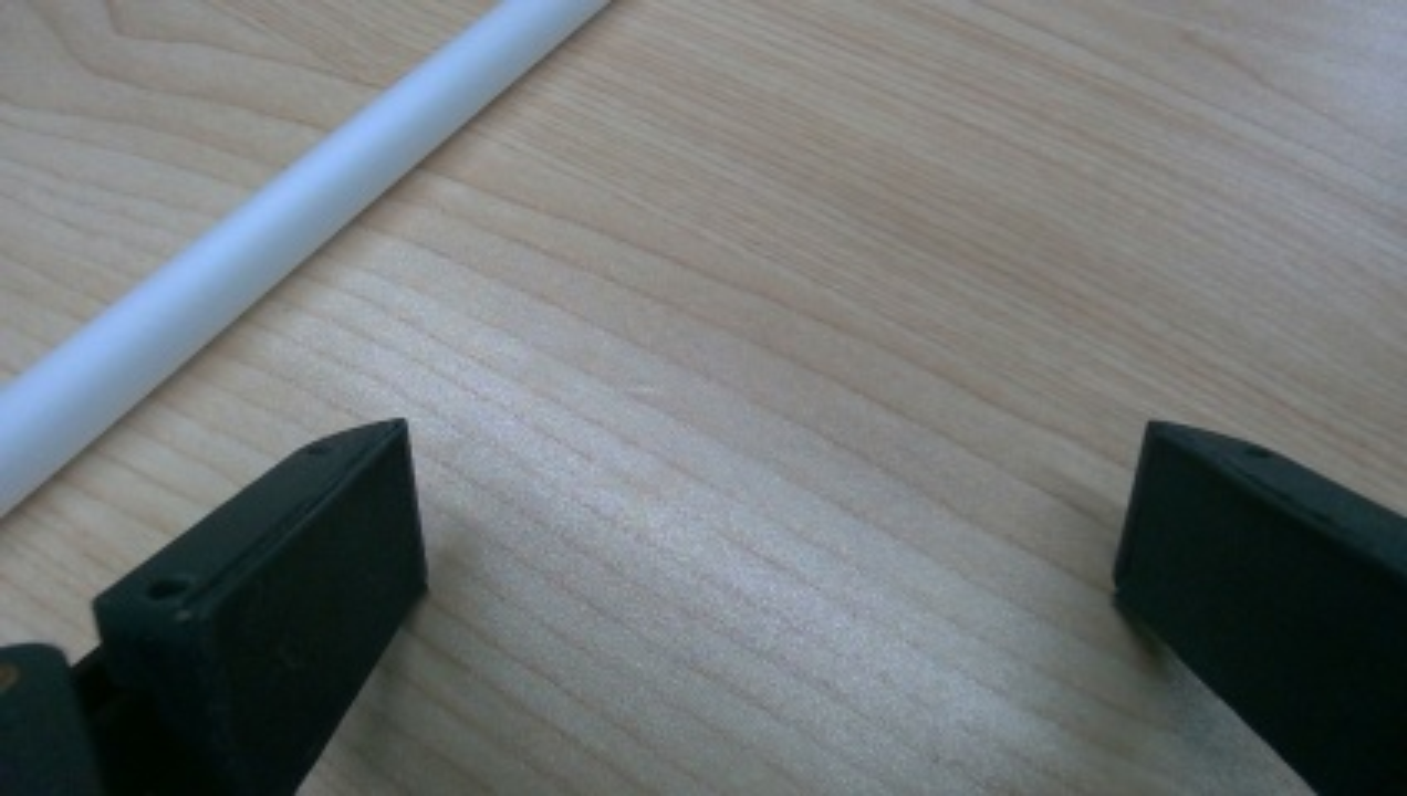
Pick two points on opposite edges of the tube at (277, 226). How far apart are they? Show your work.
True size ≈ 1.2 cm
Endpoints: (252, 196), (303, 256)
Size in pixels = √((303 - 252)² + (256 - 196)²) = 79 px
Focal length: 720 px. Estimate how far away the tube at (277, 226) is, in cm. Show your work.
Depth = focal length × true size / size in pixels = 720 × 1.2 / 79 = 10.9 cm
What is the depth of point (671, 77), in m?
0.14
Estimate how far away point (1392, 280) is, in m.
0.12
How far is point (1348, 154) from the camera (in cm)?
12.8
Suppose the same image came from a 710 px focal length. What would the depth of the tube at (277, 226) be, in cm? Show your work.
Depth = focal length × true size / size in pixels = 710 × 1.2 / 79 = 10.8 cm
